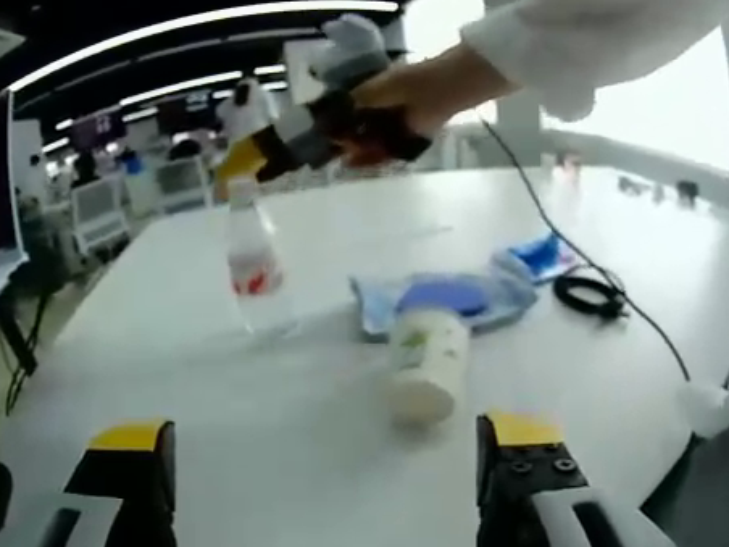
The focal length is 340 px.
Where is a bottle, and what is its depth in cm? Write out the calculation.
Pixel: (255, 270)
Edge pixels: (228, 263), (277, 252)
Size in pixels = √((277 - 228)² + (263 - 252)²) = 50 px
Physical size ≈ 5.1 cm
Depth = focal length × physical size / size in pixels = 340 × 5.1 / 50 = 34.7 cm
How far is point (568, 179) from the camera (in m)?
1.030
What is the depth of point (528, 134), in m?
2.415
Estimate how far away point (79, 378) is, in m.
0.342
